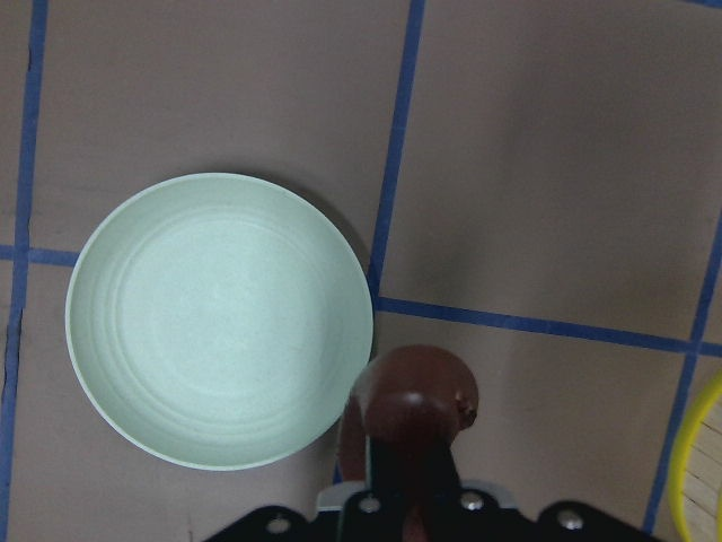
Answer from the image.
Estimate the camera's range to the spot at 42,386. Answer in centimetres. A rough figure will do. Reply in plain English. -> The z-distance from the camera to the spot at 42,386 is 37 cm.
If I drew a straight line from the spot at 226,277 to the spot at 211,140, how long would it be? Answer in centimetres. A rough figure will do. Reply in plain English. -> Measured point to point, the spot at 226,277 and the spot at 211,140 are 9 cm apart.
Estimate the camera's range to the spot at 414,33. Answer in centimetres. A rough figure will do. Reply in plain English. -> Relative to the camera, the spot at 414,33 sits at a depth of 35 cm.
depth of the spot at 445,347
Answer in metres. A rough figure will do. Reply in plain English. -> In camera coordinates, the spot at 445,347 has a depth of 0.38 m.
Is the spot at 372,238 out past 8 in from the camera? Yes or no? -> Yes
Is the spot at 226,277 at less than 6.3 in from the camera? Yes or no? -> No
